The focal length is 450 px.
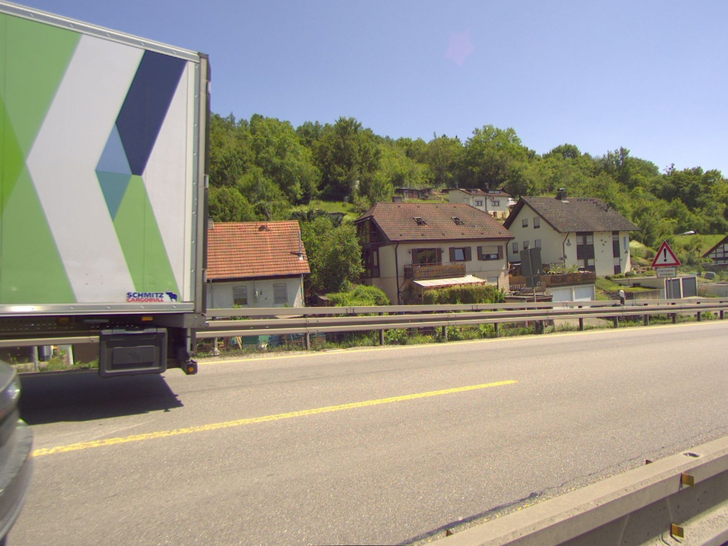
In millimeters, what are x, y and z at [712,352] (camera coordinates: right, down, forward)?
(7382, 1622, 9437)

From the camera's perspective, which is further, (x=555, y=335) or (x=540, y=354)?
(x=555, y=335)

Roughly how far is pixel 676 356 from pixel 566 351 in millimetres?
2082

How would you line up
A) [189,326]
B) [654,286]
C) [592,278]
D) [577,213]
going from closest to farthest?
[189,326] → [654,286] → [592,278] → [577,213]

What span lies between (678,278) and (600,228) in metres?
10.6

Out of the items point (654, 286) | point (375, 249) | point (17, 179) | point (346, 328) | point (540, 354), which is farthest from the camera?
point (654, 286)

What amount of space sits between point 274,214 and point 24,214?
2.51m

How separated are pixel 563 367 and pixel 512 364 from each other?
33.3 inches

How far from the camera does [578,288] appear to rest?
146 ft

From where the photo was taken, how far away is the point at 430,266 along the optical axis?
3673cm

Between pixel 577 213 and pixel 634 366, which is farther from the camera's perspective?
pixel 577 213

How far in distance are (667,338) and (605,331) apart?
1817 millimetres

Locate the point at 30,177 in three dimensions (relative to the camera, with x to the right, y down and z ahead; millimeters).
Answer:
(-3233, -888, 4367)

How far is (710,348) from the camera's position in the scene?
32.8 feet

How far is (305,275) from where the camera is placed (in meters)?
37.7

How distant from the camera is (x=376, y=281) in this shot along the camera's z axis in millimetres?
39649

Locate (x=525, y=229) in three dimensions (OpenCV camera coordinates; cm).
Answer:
(2106, -548, 5832)

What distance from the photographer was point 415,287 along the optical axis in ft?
124

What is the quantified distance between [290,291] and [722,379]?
30446mm

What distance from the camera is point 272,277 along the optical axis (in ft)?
18.3

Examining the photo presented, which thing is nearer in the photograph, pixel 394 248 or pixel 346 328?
pixel 346 328

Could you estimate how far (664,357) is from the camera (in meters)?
8.80

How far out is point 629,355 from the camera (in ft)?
28.9
